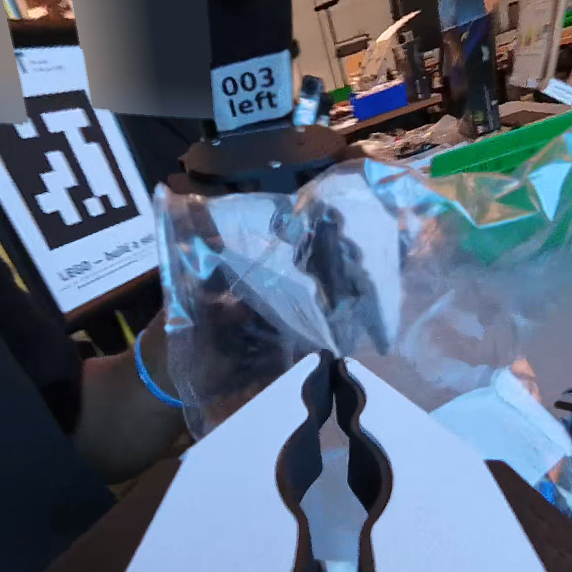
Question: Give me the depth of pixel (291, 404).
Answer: about 10.8 centimetres

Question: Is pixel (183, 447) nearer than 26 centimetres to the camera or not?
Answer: no

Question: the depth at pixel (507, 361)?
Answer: about 15.4 centimetres

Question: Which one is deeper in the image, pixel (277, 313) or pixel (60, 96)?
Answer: pixel (60, 96)

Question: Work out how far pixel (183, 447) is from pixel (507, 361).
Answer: about 34.5 centimetres

